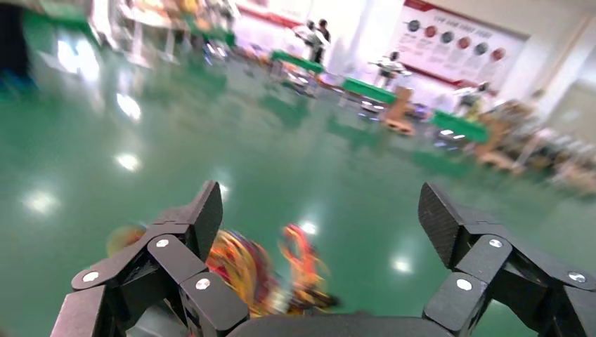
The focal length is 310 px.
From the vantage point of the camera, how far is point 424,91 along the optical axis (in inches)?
261.95

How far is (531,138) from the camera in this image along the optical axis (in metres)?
5.606

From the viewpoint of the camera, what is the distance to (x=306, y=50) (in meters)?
6.636

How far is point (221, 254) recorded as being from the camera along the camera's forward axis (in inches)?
11.41

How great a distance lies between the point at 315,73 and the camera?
6.603 m

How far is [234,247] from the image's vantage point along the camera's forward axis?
29.2 centimetres
